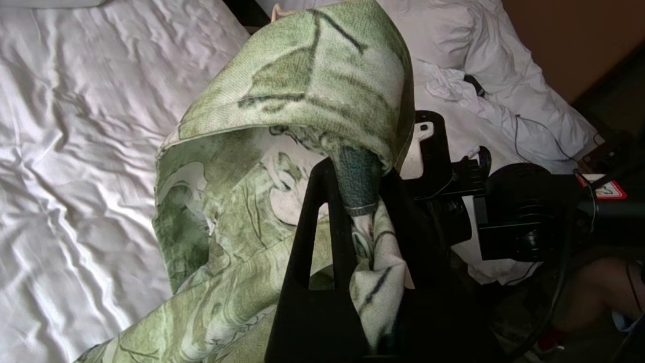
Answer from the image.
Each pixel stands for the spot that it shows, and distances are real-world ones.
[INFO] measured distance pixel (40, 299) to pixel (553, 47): 1890 mm.
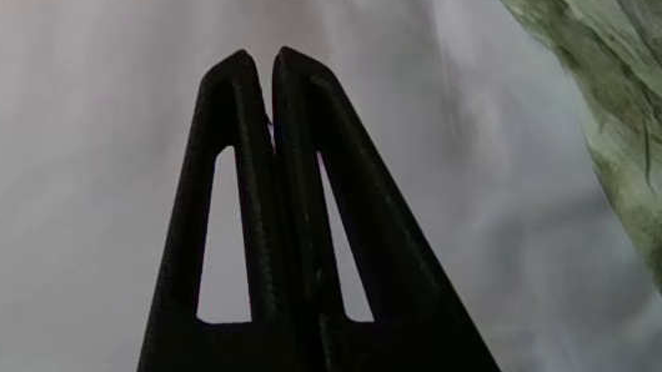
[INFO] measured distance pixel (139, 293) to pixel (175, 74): 118 mm.
